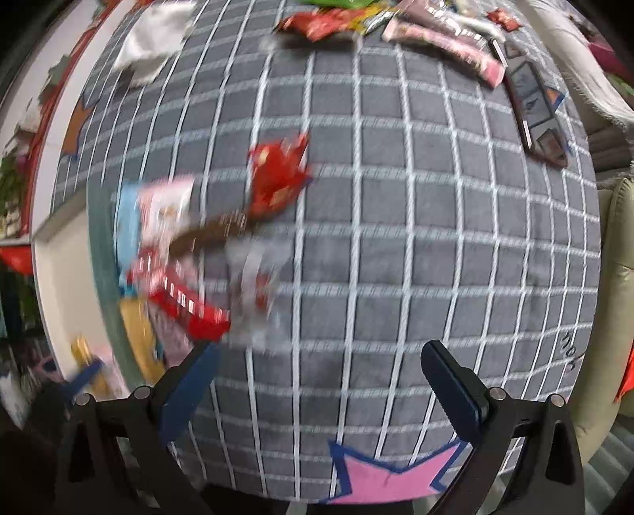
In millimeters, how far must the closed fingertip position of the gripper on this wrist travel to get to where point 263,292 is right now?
83

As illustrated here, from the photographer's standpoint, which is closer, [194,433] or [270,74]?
[270,74]

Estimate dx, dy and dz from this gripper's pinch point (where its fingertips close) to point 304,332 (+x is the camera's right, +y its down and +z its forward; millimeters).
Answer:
(-8, 15, 69)

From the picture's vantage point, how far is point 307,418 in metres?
0.206

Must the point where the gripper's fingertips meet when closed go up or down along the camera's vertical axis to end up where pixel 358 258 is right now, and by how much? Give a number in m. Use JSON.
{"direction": "up", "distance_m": 0.046}

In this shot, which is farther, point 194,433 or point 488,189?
point 194,433

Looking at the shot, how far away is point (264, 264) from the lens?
0.643 feet

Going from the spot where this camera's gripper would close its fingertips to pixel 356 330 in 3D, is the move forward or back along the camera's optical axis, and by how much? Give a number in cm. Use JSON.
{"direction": "forward", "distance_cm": 6.5}

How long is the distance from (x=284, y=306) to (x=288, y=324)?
1.6cm

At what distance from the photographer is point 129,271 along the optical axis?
20.5 centimetres

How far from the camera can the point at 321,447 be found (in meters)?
0.209

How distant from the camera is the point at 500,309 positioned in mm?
179

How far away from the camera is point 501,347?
0.182m

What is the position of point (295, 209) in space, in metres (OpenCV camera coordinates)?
(-0.014, -0.048, 0.190)

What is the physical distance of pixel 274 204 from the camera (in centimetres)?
18.9

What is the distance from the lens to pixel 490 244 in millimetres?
176

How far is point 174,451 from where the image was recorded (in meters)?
0.234

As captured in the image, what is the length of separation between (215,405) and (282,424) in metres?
0.073

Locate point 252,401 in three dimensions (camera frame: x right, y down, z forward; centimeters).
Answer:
(-5.9, 12.7, 21.0)

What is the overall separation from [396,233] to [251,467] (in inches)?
12.05

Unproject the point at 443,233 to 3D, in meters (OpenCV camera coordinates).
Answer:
(0.107, -0.030, 0.180)

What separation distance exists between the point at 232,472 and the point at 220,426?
0.091 metres

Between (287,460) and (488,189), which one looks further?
(287,460)

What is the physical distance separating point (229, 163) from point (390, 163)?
13.6 cm

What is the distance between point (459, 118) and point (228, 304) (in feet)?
0.889
